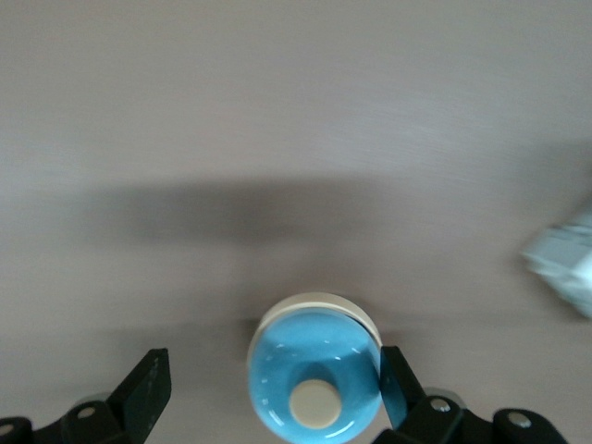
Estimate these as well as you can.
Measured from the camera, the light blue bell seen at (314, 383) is 0.133 m away.
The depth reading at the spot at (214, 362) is 0.175 m.
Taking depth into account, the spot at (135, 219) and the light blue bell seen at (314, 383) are 0.110 m apart.
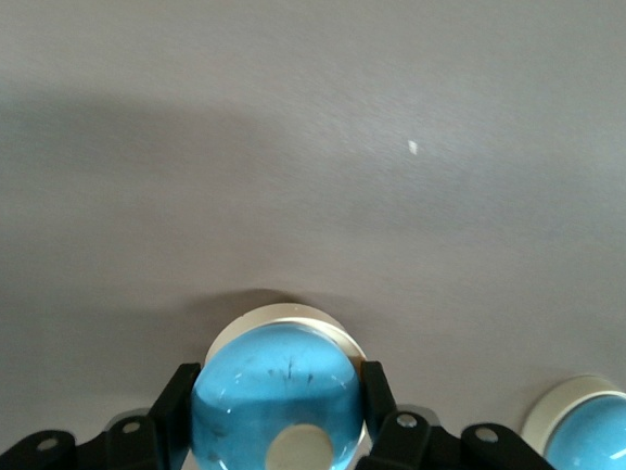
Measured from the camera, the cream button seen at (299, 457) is 0.118 m away.
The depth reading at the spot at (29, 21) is 0.136 m.
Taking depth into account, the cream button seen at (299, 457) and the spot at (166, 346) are 0.078 m apart.
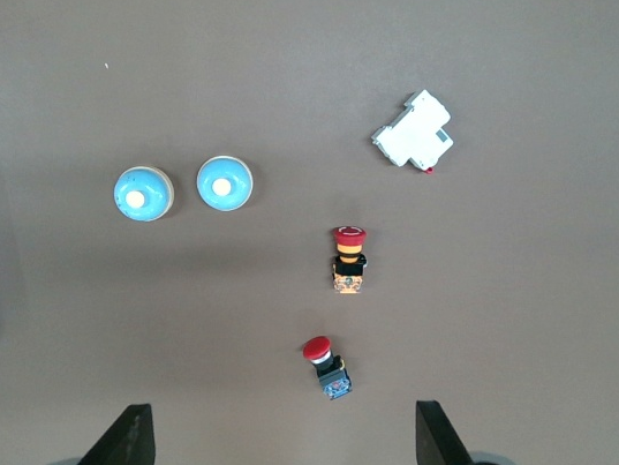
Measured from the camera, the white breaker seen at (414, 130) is 0.490 m away.
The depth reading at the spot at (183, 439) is 0.614 m.
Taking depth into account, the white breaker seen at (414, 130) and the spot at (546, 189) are 0.195 m apart.
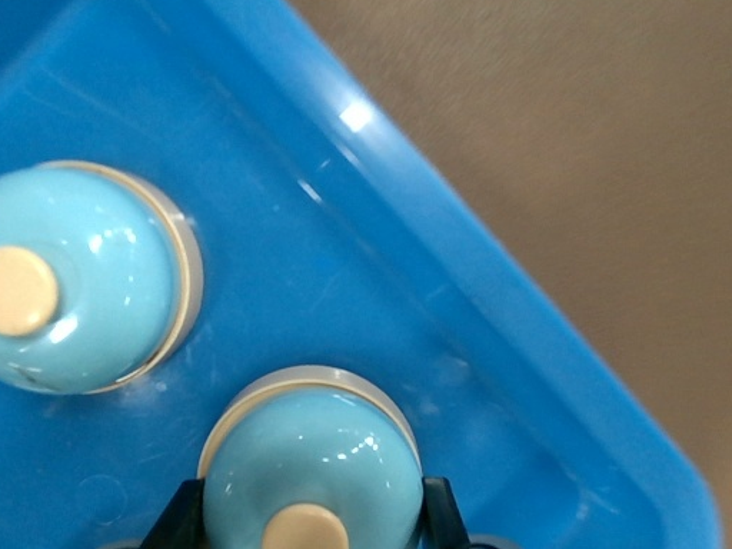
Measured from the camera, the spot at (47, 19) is 0.151 m away.
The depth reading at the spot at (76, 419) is 0.164 m.
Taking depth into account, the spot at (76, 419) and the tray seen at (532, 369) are 0.134 m apart.
